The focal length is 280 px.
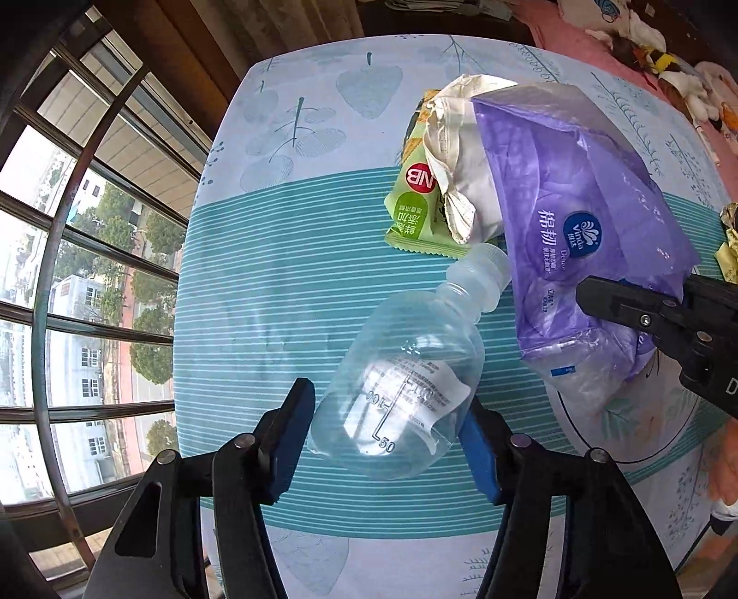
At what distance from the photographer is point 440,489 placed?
14.6cm

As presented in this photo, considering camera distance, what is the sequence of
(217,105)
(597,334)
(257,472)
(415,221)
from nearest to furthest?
1. (257,472)
2. (597,334)
3. (415,221)
4. (217,105)

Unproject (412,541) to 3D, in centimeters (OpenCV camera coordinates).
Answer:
(2.1, 14.9, 14.1)

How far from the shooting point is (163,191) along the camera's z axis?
39.2cm

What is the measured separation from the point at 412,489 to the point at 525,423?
7.9cm

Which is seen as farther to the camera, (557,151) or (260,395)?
(260,395)

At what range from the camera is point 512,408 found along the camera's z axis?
148 mm

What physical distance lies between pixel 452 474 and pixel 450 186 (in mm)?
160

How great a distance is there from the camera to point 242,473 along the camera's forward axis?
5.8 centimetres

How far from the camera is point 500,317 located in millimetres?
157

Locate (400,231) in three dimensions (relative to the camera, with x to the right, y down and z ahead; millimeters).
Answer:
(11, -46, 154)

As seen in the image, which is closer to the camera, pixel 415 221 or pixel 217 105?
pixel 415 221

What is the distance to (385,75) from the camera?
0.205m

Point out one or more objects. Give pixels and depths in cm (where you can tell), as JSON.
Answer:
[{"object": "clear ribbed bottle", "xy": [406, 387]}, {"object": "white wad", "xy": [457, 161]}, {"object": "purple tissue wrapper", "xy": [586, 240]}, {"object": "smooth printed tabletop", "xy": [286, 277], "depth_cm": 18.0}, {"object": "green snack packet", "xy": [415, 208], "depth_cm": 14.5}]

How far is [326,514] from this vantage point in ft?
0.498

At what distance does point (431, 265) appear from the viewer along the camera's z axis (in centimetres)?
16.8

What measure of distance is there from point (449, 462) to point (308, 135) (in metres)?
0.264

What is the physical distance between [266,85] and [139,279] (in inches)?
15.00
